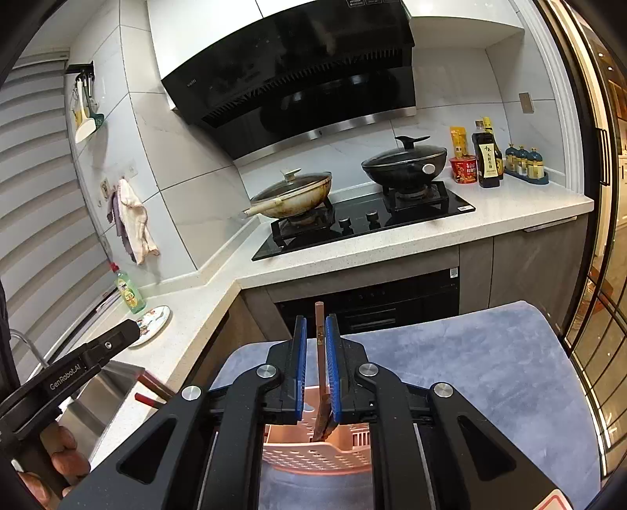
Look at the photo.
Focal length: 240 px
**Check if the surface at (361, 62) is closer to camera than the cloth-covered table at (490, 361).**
Nope.

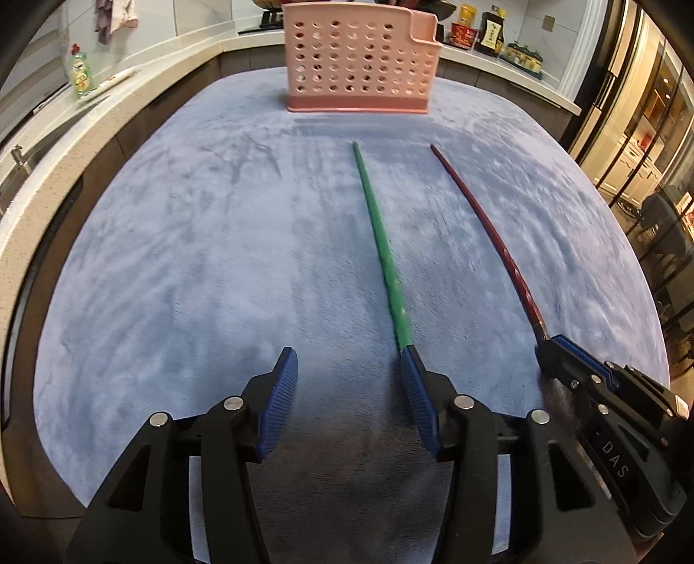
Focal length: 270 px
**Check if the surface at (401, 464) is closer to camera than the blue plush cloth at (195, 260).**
Yep.

